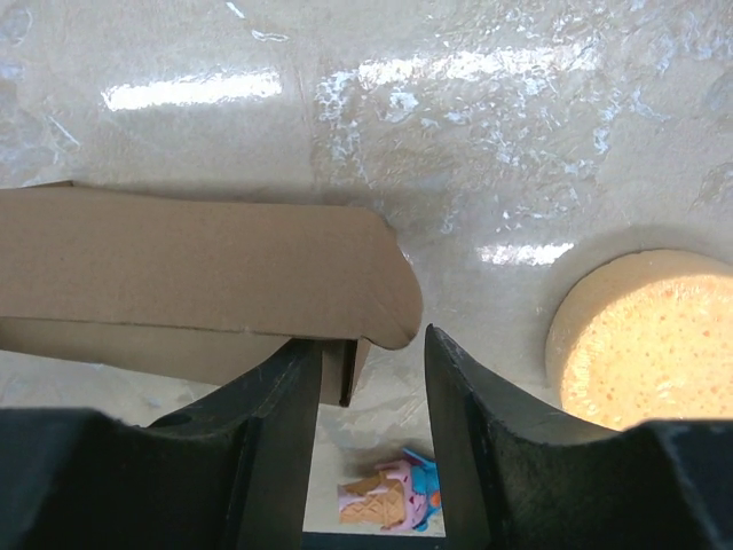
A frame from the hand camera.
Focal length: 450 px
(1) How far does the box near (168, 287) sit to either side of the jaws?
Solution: Left 61 mm
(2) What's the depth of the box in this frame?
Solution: ~136 mm
